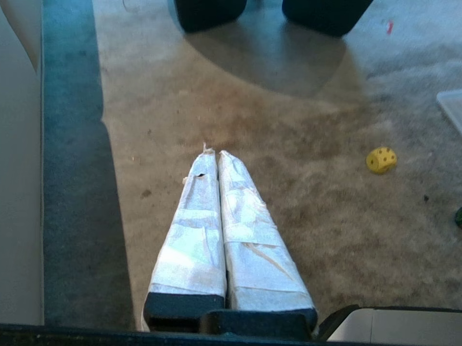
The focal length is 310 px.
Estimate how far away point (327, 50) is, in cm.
102.3
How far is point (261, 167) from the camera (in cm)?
81.3
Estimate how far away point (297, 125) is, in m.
0.878
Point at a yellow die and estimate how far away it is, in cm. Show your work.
Position in the image: (381, 159)
Edges: (374, 149), (388, 170)
Span in pixels = √((388 - 374)² + (170 - 149)²) = 25 px
Real span ≈ 6.0 cm
Distance = focal length · real span / span in pixels = 310 · 6.0 / 25 = 74.4 cm
